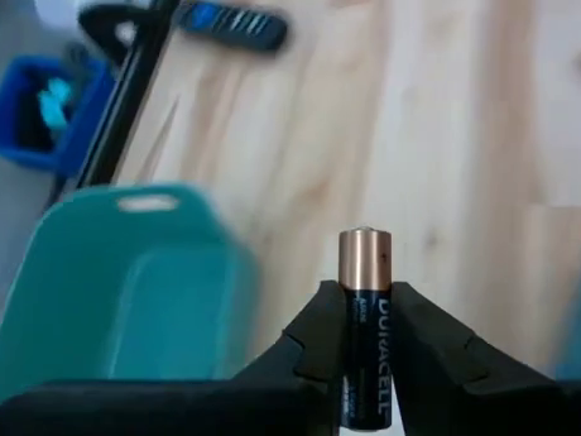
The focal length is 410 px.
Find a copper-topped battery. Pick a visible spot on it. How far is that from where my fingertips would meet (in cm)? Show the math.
Where the fingertips would meet: pixel (367, 303), depth ≈ 11.0 cm
Copper-topped battery: pixel (364, 327), depth ≈ 9.9 cm
Ahead = object depth - fingertip depth = 9.9 - 11.0 = -1.1 cm
Right of the fingertips ≈ -0.2 cm
Down from the fingertips ≈ 0.4 cm
Straight-line distance = √(ahead² + right² + down²) = √((-1.1)² + (-0.2)² + 0.4²) = 1.2 cm
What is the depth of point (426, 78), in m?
0.317
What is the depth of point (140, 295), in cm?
32.4
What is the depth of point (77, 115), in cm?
161.9
